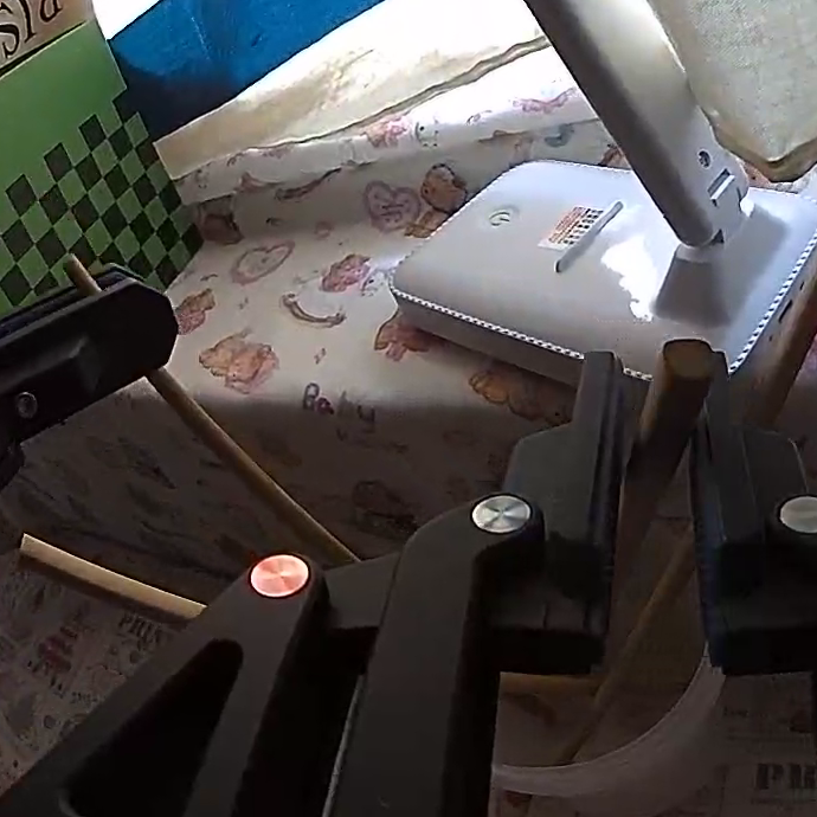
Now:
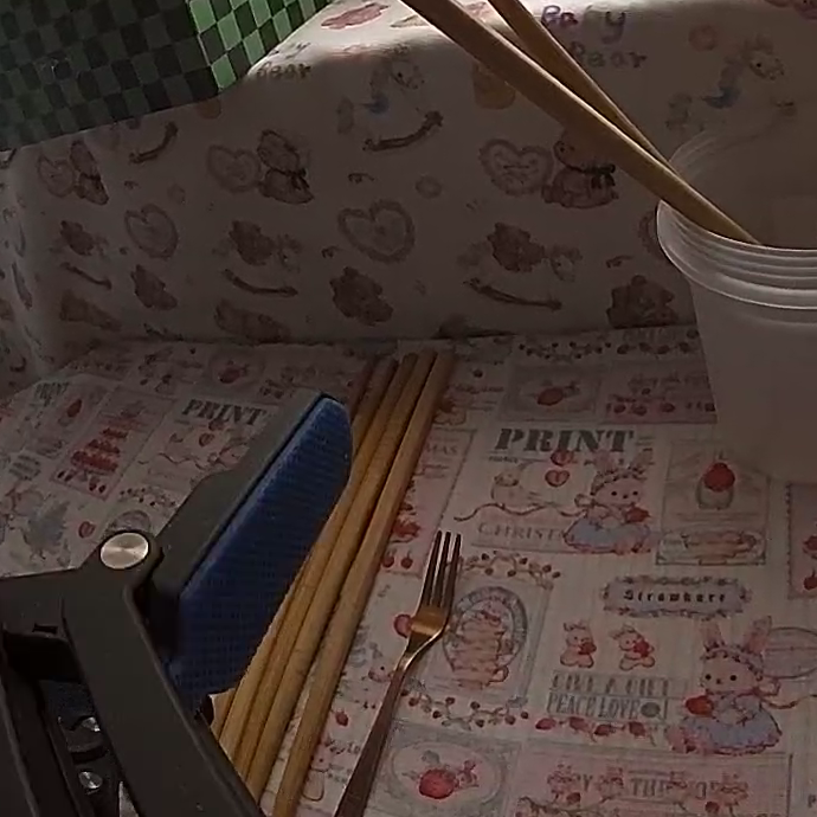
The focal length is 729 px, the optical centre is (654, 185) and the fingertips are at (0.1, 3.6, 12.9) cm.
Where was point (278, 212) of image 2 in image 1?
[156, 488]
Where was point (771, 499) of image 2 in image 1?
out of view
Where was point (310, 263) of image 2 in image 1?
[193, 525]
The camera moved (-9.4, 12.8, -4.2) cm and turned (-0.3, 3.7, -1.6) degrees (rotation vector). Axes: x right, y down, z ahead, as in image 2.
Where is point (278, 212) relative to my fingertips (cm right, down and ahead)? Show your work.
Same point in image 1: (156, 488)
Lens distortion: too large to triangulate
Depth by eye ≈ 29.7 cm
Right of the camera ≈ -16.9 cm
Down from the camera ≈ 1.2 cm
Offset = (right, down, depth) − fingertips = (-16.9, 1.2, 29.7) − (0.1, 3.6, 12.9) = (-17.0, -2.4, 16.8) cm
Would closing now pinch that exact spot? no
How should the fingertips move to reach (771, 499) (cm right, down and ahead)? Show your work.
Same point in image 1: out of view, so can't triangulate
Depth by eye ≈ 23.1 cm
Right of the camera ≈ 4.0 cm
Down from the camera ≈ 10.8 cm
Offset = (right, down, depth) − fingertips = (4.0, 10.8, 23.1) − (0.1, 3.6, 12.9) = (3.9, 7.2, 10.2) cm
Would closing now pinch that exact spot? no
